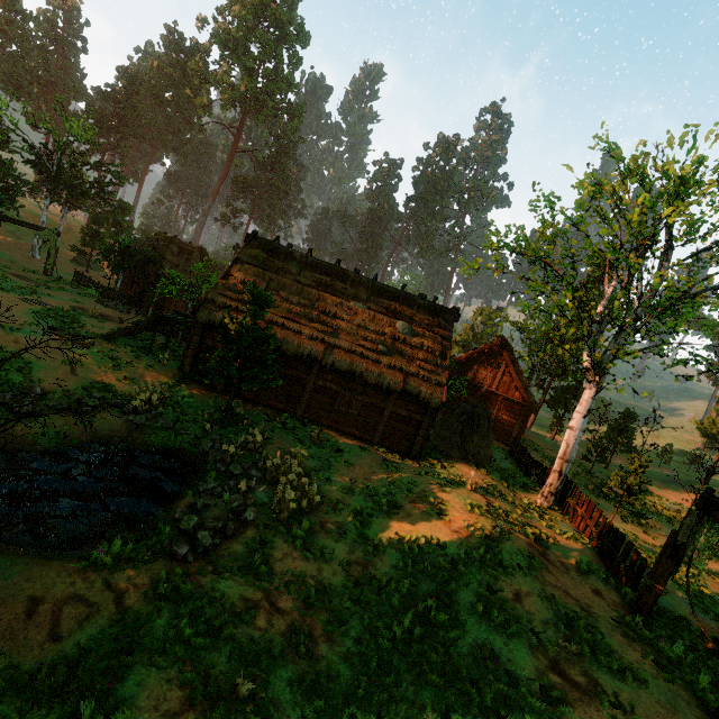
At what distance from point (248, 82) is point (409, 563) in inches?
2633

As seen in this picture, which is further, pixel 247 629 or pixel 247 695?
pixel 247 629

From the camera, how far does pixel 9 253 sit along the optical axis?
31.0 m

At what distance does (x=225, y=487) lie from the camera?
11531 millimetres

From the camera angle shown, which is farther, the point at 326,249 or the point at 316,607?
the point at 326,249

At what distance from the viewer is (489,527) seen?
1151cm

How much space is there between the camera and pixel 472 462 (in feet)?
59.4

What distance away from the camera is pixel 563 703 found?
6.53m

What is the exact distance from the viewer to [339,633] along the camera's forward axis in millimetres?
7902

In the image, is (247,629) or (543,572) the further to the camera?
(543,572)

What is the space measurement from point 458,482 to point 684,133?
43.7 feet

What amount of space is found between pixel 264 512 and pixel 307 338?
8.24 m

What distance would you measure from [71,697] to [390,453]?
1326 centimetres

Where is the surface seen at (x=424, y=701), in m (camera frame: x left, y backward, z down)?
(-1.19, -6.60, 6.28)

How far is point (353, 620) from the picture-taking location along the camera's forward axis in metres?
8.20

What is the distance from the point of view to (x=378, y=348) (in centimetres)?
1761

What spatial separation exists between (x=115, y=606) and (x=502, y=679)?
25.1 feet

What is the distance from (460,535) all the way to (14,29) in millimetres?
78831

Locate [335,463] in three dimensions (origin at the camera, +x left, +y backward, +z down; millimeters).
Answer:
(1010, -15031, 4345)

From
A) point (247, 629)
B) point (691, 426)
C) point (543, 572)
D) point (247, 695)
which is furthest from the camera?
point (691, 426)

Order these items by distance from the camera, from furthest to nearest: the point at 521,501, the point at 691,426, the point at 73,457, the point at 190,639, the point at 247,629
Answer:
the point at 691,426 > the point at 521,501 > the point at 73,457 > the point at 247,629 > the point at 190,639

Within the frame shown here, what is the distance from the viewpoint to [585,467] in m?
31.4

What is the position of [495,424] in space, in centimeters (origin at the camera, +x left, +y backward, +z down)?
(-1115, -2938, 528)
